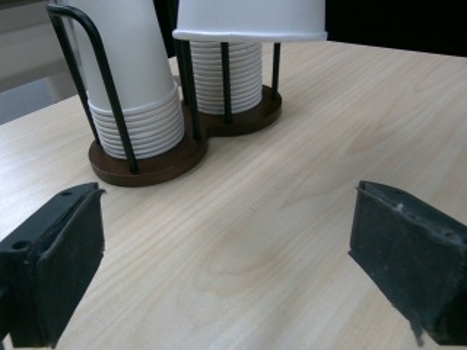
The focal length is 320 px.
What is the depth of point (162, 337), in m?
0.15
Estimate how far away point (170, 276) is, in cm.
18.1
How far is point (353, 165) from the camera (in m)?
0.25
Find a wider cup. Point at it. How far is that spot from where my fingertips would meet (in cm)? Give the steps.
Where the fingertips would meet: at (229, 196), depth: about 11.4 cm
Wider cup: at (250, 21), depth: about 13.8 cm
Forward = object depth - fingertip depth = 13.8 - 11.4 = 2.4 cm
Right of the fingertips: about 1.1 cm
Down from the fingertips: about -7.5 cm
Total distance = sqrt(forward^2 + right^2 + down^2) = sqrt(2.4^2 + 1.1^2 + (-7.5)^2) = 8.0 cm
